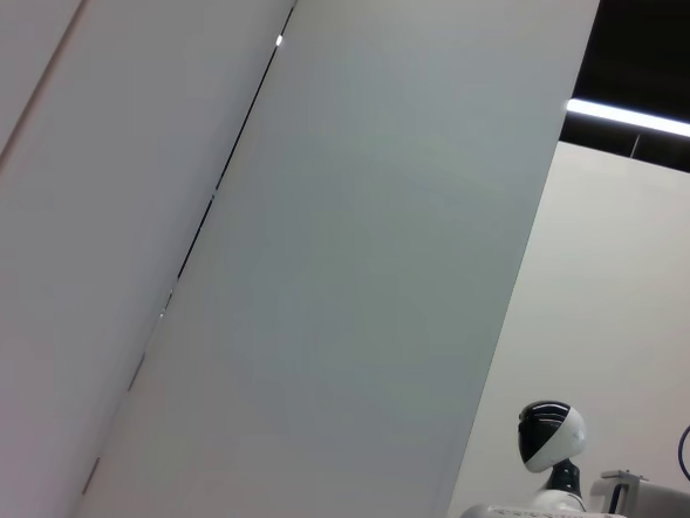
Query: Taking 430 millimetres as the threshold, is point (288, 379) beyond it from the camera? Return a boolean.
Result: true
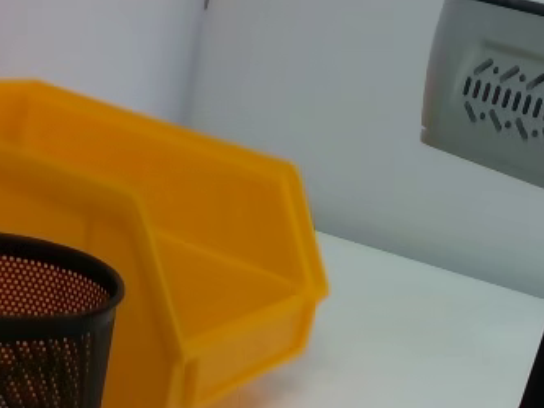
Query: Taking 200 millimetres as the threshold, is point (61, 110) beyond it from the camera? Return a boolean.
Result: true
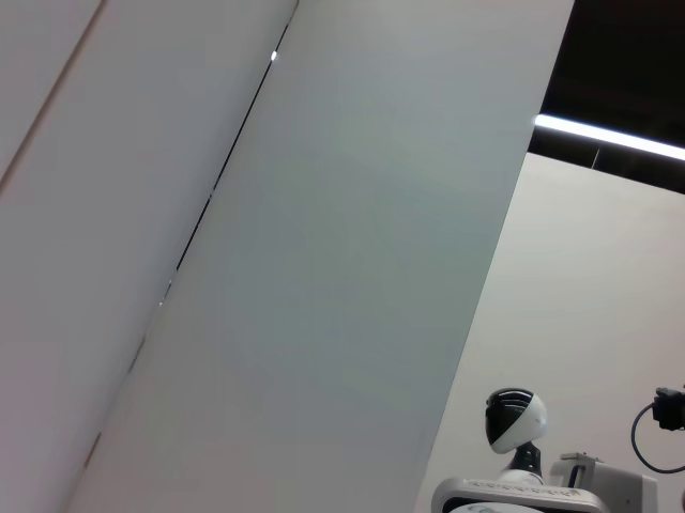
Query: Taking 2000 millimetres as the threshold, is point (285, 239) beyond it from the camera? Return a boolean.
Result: false
